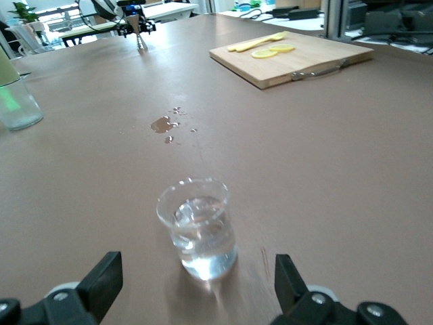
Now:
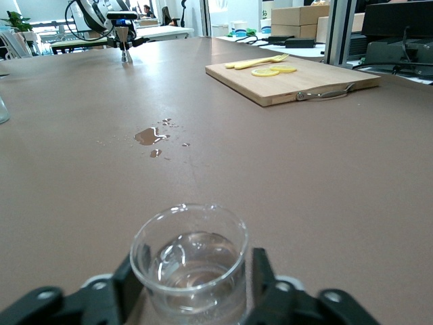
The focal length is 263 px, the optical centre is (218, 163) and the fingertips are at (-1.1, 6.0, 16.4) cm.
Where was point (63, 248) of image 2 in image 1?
[105, 220]
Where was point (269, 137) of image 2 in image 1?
[264, 118]
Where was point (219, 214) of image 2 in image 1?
[213, 184]
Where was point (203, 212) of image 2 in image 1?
[203, 183]
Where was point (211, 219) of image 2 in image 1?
[208, 187]
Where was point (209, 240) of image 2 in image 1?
[207, 203]
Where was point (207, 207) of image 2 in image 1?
[205, 180]
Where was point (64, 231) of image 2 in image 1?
[104, 208]
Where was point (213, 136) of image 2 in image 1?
[216, 121]
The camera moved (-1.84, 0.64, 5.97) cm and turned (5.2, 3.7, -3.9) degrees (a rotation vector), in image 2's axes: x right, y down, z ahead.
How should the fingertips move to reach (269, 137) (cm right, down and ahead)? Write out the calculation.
In image 1: (264, 118)
Lens distortion: small
With the camera's turn undone = (264, 118) rotated by (-5.2, -3.7, 3.9) degrees = (248, 145)
Shift in x = 248 − 269 = -21 px
Pixels from centre = 248 − 218 = 30 px
Depth = (focal length × move right − pixels from centre × move ahead) / shift = (263 × (-1.84) − 30 × 5.97) / (-21) = (-483.92 − 179.1) / (-21) = -663.02 / (-21) = 31.6 cm
Right of the camera = (x − centre x) × depth / focal length = (269 − 218) × 31.6 / 263 = 6.1 cm
Down from the camera = (y − centre y) × depth / focal length = (137 − 163) × 31.6 / 263 = -3.1 cm
Offset = (right, down, depth) − fingertips = (6.1, -3.1, 31.6) − (-1.1, 6.0, 16.4) = (7.2, -9.1, 15.2) cm
Is that point where the fingertips would close? no
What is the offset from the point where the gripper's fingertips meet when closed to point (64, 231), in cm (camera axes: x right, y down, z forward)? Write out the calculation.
In image 1: (104, 208)
Lens distortion: small, but there's too little parallax to triangulate reliably
Depth by eye ≈ 20.4 cm
Right of the camera ≈ -12.1 cm
Down from the camera ≈ 5.4 cm
Offset = (right, down, depth) − fingertips = (-12.1, 5.4, 20.4) − (-1.1, 6.0, 16.4) = (-11.0, -0.6, 4.0) cm
Is that point where the fingertips would close? no
